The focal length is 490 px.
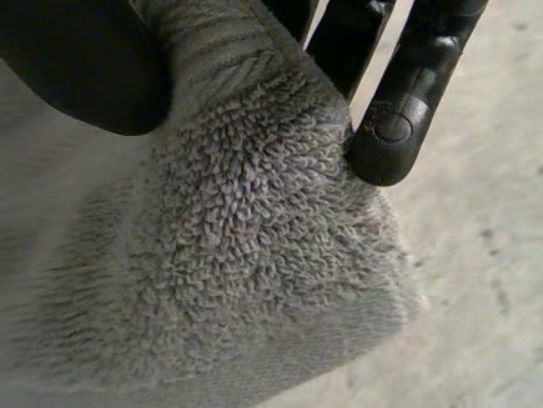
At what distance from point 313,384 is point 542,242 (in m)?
0.34

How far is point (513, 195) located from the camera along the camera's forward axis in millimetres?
653

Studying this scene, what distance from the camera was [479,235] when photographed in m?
0.63

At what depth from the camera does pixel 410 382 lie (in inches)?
22.40

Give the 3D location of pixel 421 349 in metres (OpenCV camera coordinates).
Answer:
(0.168, 0.164, 0.580)

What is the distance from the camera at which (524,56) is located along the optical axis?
2.321 feet

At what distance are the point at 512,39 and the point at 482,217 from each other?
27.4 cm

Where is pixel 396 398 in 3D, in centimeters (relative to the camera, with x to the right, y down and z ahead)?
(13.5, 21.2, 56.1)

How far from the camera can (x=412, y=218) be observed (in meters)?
0.61

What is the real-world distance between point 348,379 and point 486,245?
0.787ft

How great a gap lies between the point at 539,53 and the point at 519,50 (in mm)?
32

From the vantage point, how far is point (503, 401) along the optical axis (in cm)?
59.1

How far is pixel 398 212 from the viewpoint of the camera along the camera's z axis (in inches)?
23.98

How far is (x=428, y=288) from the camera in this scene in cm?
59.8

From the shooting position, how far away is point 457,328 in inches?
23.45

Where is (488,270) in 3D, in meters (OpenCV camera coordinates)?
(0.261, 0.079, 0.621)
